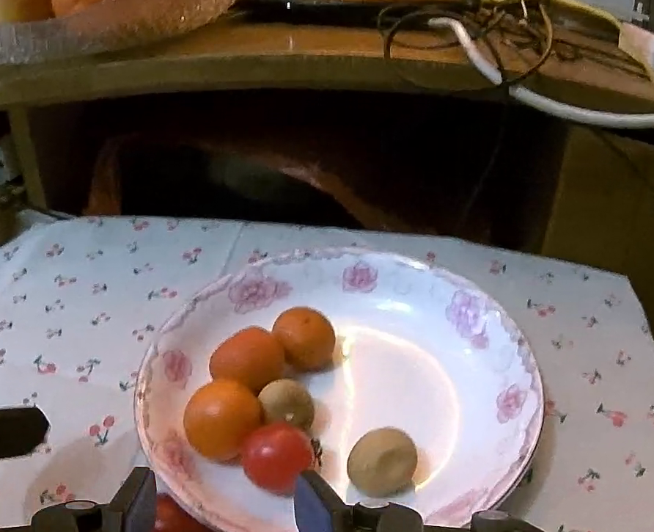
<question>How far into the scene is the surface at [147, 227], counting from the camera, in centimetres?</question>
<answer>The depth is 39.5 centimetres.</answer>
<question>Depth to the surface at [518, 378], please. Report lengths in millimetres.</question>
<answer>It's about 233 millimetres away.</answer>
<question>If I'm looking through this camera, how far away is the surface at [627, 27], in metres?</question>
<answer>About 0.468 metres.</answer>
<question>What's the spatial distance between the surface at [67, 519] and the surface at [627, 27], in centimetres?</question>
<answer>Somewhere around 61.3 centimetres.</answer>
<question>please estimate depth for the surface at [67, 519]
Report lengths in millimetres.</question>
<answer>Depth: 77 millimetres.</answer>
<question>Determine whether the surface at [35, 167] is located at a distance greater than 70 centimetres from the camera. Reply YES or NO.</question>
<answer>NO</answer>
